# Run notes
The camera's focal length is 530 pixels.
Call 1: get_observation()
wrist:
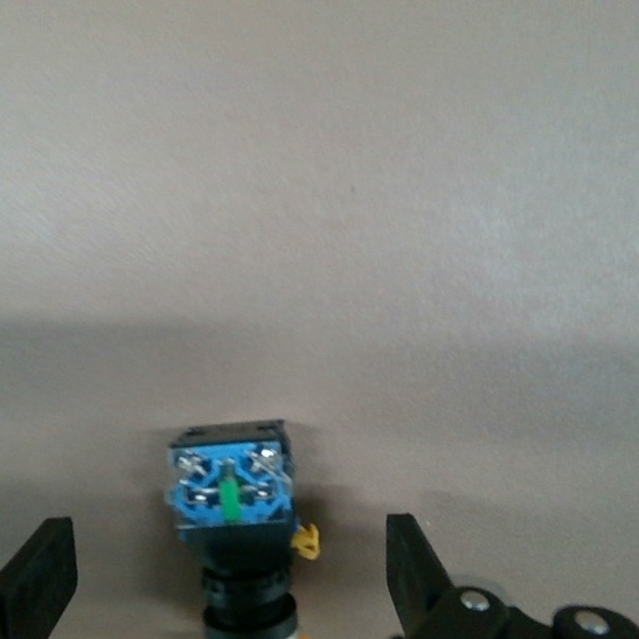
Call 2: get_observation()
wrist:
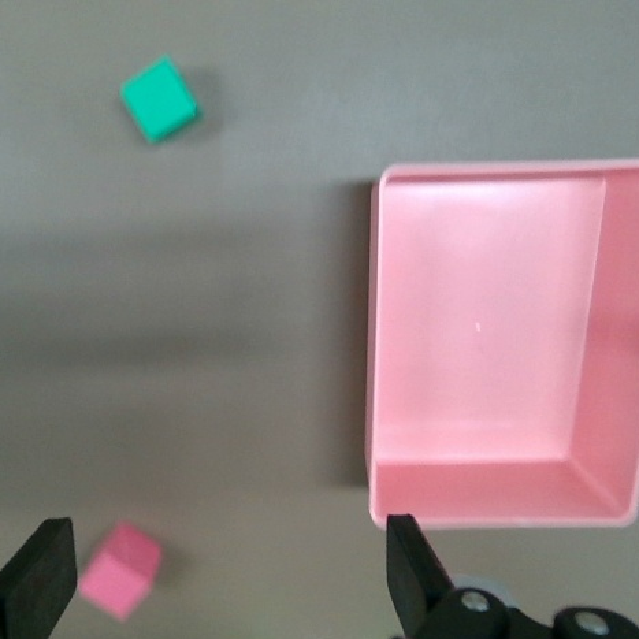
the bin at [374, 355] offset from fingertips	110 mm to the right, then 2 mm up, then 307 mm forward.
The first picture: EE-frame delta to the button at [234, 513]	2 mm to the right, then 9 mm up, then 12 mm back.
